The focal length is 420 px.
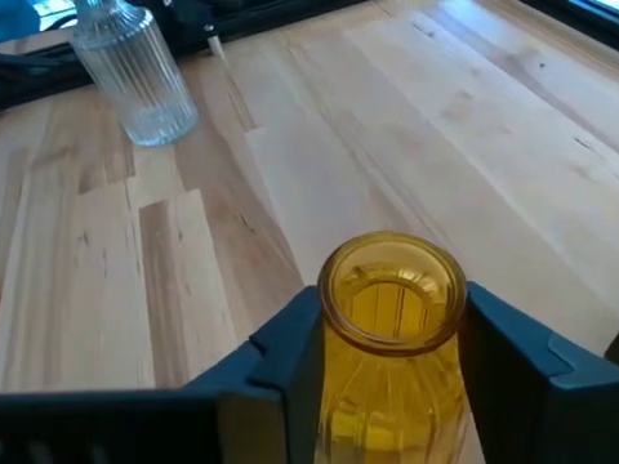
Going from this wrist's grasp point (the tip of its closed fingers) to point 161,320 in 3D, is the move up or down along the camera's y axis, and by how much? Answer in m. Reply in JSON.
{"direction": "down", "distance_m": 0.031}

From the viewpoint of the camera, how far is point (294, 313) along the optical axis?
86 millimetres

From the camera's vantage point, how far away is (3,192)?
1.149 feet

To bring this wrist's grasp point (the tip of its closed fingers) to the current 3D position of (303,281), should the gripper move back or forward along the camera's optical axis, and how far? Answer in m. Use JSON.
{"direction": "forward", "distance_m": 0.134}

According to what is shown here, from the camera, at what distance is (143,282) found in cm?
26.2

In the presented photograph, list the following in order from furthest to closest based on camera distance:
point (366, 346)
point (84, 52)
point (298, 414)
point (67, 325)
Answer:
point (84, 52)
point (67, 325)
point (366, 346)
point (298, 414)

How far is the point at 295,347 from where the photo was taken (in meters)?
0.07

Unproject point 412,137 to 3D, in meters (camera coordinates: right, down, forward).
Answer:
(0.076, -0.070, 0.305)

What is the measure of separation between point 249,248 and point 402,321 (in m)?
0.17

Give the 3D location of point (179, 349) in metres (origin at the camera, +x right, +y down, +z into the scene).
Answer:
(-0.068, 0.062, 0.228)

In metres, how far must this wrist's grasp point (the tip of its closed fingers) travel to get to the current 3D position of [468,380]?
0.03

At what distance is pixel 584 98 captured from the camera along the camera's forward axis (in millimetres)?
298

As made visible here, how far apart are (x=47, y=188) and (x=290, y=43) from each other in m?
0.26

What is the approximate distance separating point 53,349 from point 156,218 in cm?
9.9

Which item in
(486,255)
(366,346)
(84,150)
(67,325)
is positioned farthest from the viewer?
(84,150)

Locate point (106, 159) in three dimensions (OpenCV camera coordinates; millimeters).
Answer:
(-164, -59, 356)

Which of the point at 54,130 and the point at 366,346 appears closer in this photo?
the point at 366,346

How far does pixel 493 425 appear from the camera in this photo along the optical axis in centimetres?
7.6

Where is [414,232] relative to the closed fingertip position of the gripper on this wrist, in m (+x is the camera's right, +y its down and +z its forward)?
(0.042, -0.018, 0.140)

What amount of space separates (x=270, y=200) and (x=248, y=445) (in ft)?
0.81

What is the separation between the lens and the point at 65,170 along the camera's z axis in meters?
0.35

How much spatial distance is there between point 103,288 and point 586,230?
288mm

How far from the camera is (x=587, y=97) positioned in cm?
29.8

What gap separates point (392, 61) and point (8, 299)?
34.5cm

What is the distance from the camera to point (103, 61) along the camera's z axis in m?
0.31

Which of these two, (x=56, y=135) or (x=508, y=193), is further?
(x=56, y=135)

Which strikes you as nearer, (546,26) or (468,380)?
(468,380)
